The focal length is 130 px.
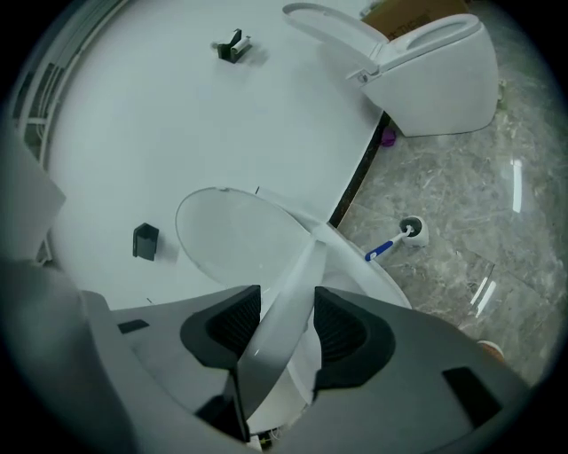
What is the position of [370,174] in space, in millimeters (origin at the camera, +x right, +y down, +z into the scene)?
(568, -323, 788)

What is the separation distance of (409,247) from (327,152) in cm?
64.6

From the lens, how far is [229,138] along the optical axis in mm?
556

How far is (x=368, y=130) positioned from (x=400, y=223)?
70.4cm

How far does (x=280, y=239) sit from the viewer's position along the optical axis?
0.416 m

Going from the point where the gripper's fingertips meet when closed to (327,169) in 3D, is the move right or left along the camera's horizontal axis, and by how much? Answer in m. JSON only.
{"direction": "right", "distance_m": 0.254}

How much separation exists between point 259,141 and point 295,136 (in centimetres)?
18.9

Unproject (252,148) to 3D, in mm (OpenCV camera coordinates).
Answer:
(-166, -364, 603)

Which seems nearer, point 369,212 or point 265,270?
point 265,270

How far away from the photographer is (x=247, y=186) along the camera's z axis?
0.659 meters

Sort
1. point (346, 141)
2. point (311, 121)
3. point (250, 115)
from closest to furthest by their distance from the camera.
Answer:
1. point (250, 115)
2. point (311, 121)
3. point (346, 141)

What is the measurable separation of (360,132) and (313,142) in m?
0.368

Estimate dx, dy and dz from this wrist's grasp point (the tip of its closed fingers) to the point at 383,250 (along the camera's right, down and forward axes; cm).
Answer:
(25.5, 1.9, 18.6)

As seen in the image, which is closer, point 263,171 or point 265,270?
point 265,270

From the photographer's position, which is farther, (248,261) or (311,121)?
(311,121)

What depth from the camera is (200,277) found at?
0.738 meters

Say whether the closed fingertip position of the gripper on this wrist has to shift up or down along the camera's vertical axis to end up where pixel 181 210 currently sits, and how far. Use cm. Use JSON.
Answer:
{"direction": "up", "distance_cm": 9.1}

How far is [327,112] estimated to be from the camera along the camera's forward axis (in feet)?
2.035

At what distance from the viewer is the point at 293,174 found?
2.297ft

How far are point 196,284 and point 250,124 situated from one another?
1.002 meters

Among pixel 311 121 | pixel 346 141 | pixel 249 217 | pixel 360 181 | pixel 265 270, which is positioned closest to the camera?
pixel 249 217

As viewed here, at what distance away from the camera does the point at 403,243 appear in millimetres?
481

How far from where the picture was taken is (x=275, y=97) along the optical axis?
0.535m

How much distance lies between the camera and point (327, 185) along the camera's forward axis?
2.558ft

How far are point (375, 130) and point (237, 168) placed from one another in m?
0.955

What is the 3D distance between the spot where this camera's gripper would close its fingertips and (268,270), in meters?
0.359

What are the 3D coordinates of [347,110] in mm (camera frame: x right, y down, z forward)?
(377, -689, 640)
